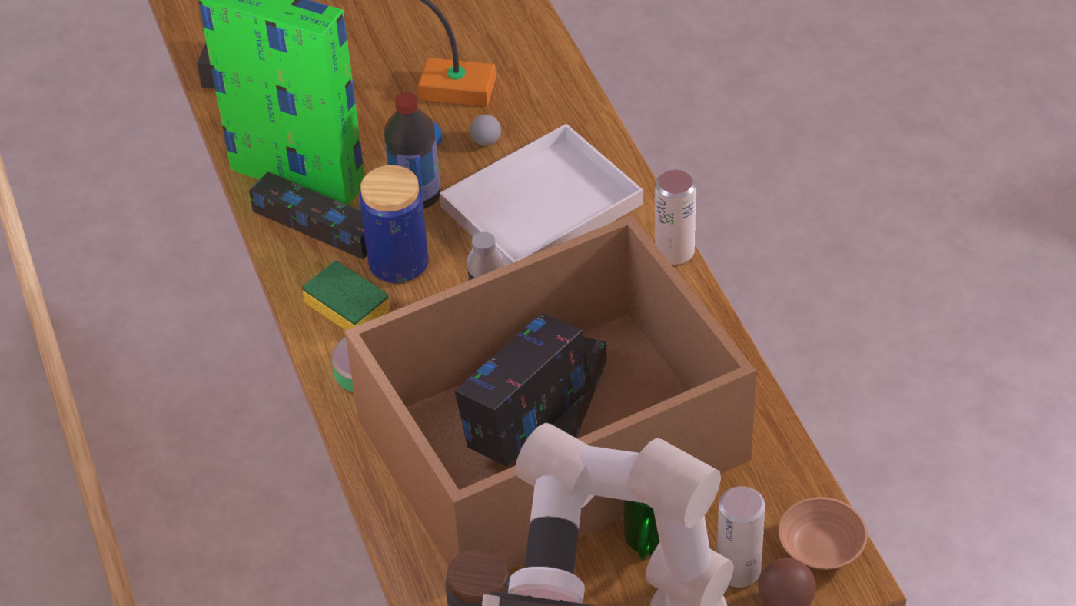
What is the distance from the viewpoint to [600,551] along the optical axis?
8.675 feet

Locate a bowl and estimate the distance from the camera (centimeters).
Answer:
(823, 533), 264.5 centimeters

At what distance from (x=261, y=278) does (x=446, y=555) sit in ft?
1.80

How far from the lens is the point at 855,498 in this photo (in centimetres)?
352.8

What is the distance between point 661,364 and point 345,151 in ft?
1.75

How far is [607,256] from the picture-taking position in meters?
2.80

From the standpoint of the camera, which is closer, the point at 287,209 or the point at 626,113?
the point at 287,209

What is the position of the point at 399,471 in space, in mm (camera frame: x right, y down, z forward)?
(-170, 206, 2689)

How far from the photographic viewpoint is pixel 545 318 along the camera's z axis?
8.967ft

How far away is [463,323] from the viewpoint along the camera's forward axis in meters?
2.75

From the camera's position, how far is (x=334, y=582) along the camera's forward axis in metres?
3.45

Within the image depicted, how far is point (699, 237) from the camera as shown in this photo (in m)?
3.94

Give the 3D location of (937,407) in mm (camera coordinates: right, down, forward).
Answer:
(662, 174, 3649)

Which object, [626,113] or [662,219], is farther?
[626,113]

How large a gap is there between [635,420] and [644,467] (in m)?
0.26

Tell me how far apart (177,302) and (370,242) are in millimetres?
1048

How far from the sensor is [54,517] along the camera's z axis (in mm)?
3561

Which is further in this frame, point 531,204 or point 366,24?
point 366,24

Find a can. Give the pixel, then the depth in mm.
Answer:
(675,215), 2886 mm
